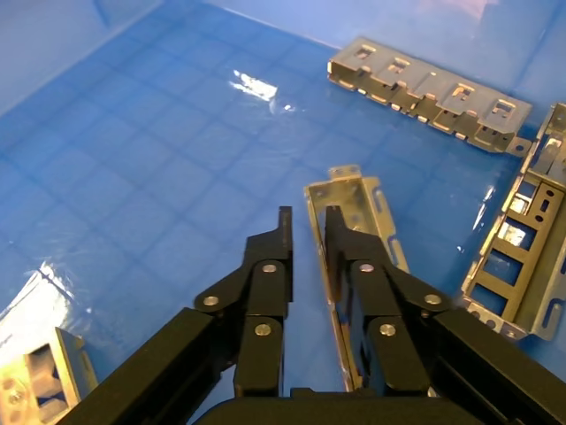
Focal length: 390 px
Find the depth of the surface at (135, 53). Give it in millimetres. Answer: Around 280 mm.
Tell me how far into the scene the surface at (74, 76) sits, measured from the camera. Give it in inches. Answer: Around 10.7 in.
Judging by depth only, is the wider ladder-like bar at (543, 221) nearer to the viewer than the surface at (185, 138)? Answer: Yep.
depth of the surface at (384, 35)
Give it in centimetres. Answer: Around 24.4 cm.
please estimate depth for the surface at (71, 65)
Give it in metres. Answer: Around 0.277 m.
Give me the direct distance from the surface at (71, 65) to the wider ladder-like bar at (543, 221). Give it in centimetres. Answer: Around 31.3 cm.
